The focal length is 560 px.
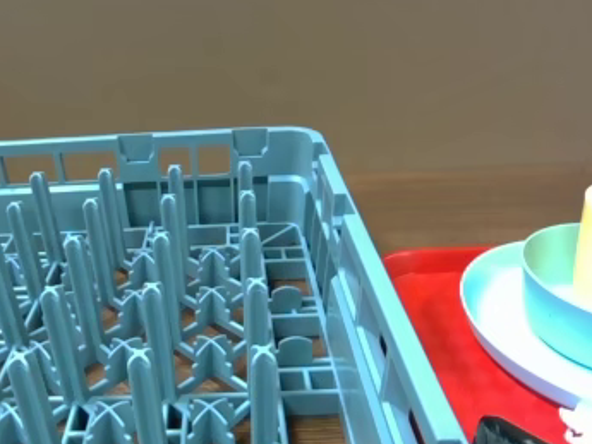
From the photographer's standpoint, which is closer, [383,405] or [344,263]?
[383,405]

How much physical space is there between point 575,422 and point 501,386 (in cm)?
4.5

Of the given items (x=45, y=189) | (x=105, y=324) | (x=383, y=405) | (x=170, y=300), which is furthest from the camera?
(x=45, y=189)

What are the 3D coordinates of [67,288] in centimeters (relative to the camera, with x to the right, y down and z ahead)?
(-17.3, 5.0, 39.9)

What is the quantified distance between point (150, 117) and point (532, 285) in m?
0.400

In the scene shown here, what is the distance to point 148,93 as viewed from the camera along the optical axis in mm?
571

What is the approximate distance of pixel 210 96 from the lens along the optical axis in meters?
0.582

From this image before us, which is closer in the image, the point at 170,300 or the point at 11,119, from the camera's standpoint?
the point at 170,300

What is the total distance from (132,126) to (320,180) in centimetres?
27.7

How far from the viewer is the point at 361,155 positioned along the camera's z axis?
24.87 inches

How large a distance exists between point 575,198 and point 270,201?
0.309 metres

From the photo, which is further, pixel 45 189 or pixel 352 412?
pixel 45 189

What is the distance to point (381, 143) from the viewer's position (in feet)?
2.063

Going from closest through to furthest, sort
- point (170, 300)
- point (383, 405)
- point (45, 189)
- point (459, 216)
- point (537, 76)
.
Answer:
1. point (383, 405)
2. point (170, 300)
3. point (45, 189)
4. point (459, 216)
5. point (537, 76)

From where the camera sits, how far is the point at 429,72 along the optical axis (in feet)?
1.977

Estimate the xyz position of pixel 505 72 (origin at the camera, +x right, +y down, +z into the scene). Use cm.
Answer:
(20.8, -15.1, 61.3)

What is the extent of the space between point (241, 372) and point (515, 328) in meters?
0.182

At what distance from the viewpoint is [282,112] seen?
600 mm

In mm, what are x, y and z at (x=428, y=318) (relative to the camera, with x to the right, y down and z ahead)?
(89, 67, 402)

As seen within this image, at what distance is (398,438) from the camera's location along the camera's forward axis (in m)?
0.213

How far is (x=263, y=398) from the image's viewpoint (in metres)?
0.244

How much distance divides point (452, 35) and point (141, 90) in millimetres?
315

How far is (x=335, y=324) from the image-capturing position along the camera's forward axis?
324 millimetres
